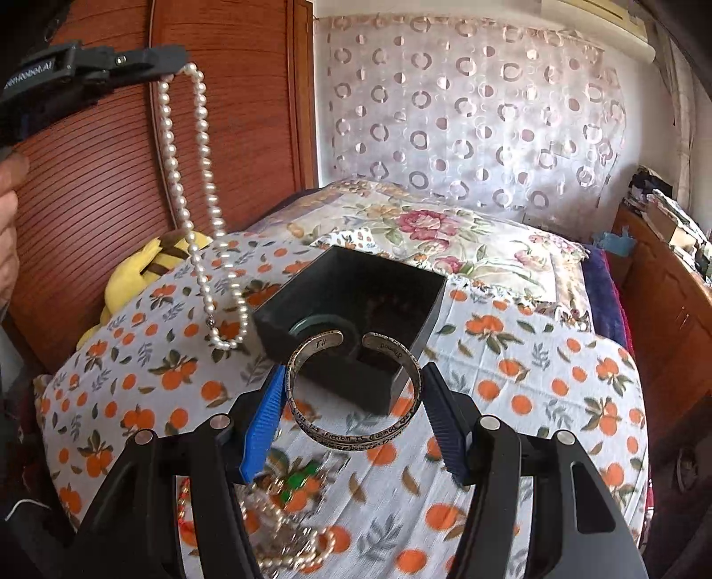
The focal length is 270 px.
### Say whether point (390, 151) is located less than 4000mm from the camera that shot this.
yep

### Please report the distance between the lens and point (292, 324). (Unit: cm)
26.3cm

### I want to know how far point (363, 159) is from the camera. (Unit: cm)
202.2cm

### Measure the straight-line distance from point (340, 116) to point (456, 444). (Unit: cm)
236.0cm

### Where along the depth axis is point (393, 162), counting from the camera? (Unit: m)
1.930m

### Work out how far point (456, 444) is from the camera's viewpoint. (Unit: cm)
6.8cm

